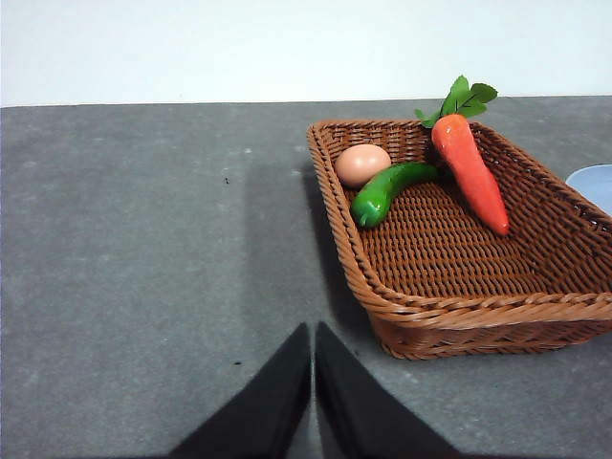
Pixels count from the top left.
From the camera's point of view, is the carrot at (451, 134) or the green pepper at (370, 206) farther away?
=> carrot
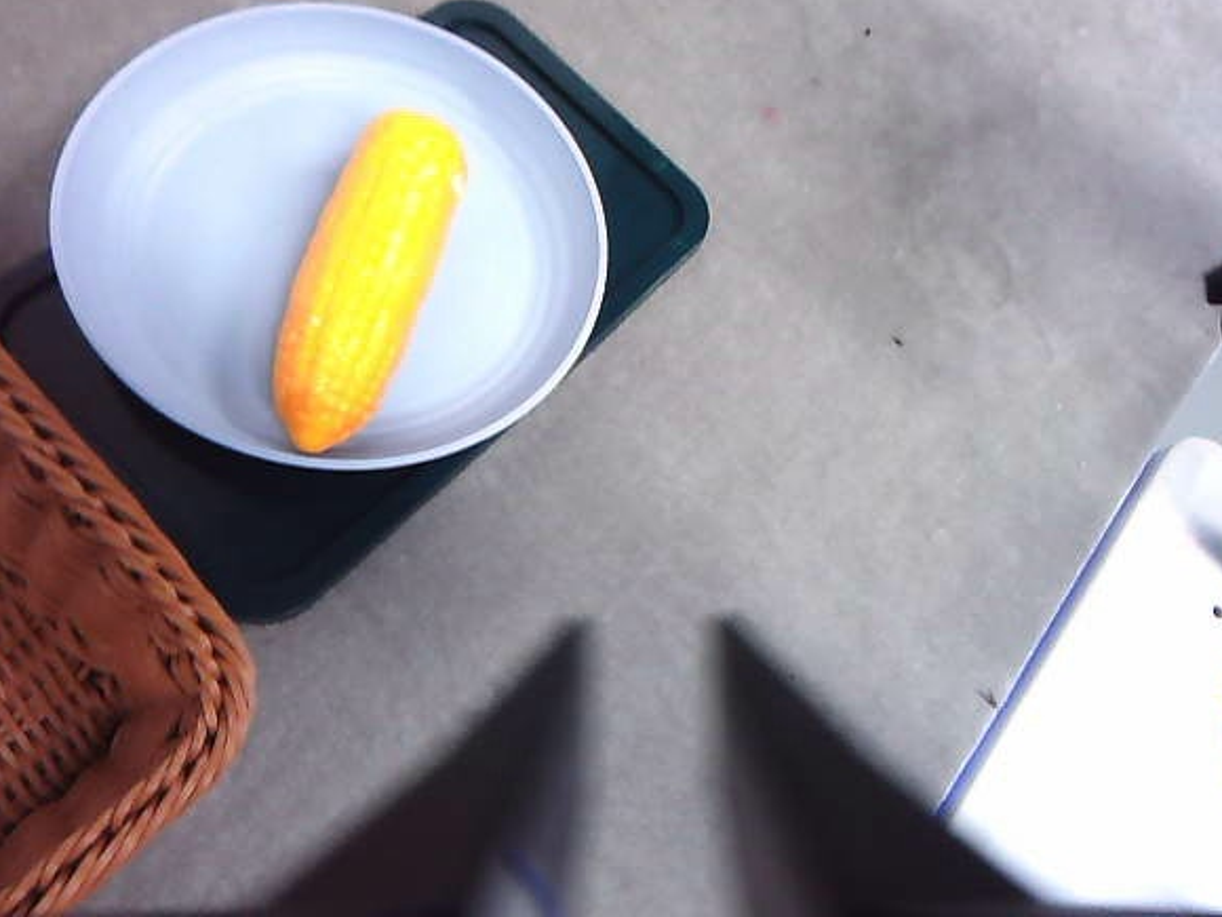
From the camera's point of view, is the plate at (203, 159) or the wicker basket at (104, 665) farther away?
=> plate
